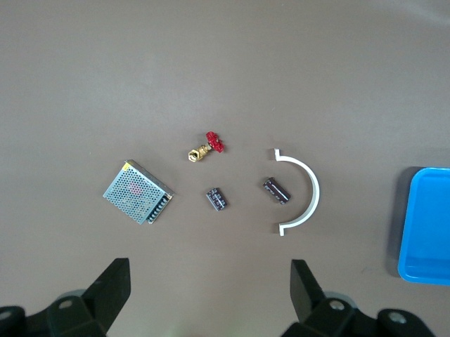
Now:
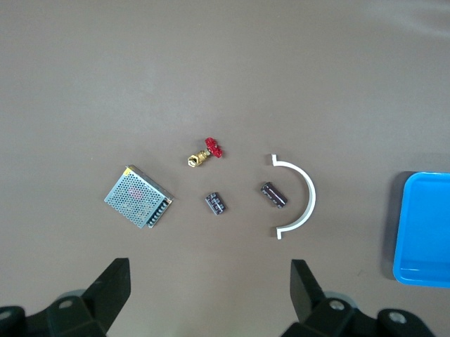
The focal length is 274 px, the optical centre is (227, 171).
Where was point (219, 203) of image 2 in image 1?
[220, 199]
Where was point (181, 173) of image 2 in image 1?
[182, 167]
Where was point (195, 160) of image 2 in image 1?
[196, 155]
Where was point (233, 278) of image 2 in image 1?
[234, 275]
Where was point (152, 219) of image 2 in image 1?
[152, 215]
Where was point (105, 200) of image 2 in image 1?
[104, 195]
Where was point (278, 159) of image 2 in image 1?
[281, 154]
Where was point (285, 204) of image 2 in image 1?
[288, 200]
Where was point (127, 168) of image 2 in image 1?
[126, 163]
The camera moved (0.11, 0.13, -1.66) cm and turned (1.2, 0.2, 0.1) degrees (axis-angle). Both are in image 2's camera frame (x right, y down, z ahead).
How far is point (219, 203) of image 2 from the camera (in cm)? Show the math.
Same point in image 1: (220, 199)
Lens distortion: small
Without the rotation = (220, 199) rotated by (-1.2, -0.2, -0.1) degrees = (219, 205)
Parallax in y = 205 − 203 = 2 px, too small to triangulate
Depth ≈ 63.1 cm
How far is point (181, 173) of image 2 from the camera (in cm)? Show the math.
Same point in image 1: (182, 167)
Lens distortion: small
Without the rotation = (182, 167) rotated by (-1.2, -0.2, -0.1) degrees = (181, 173)
Parallax in x = 181 − 181 = 0 px, too small to triangulate
Depth ≈ 65.0 cm
